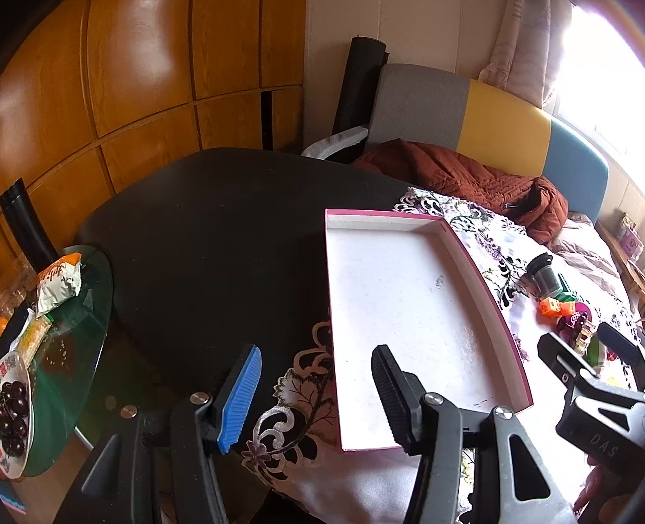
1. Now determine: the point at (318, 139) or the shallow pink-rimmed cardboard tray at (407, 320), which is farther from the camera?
The point at (318, 139)
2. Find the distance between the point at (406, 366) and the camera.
Approx. 0.209m
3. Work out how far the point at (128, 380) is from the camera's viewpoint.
Approx. 0.185m
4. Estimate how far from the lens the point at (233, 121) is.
Approx. 0.900m
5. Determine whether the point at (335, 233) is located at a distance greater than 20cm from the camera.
Yes
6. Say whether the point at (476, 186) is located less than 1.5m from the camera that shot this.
Yes
